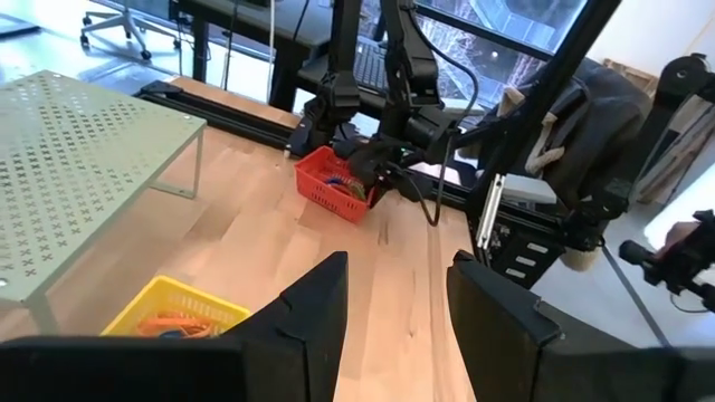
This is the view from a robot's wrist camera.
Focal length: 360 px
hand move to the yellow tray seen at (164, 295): Left: 9 inches; down: 7 inches; forward: 9 inches.
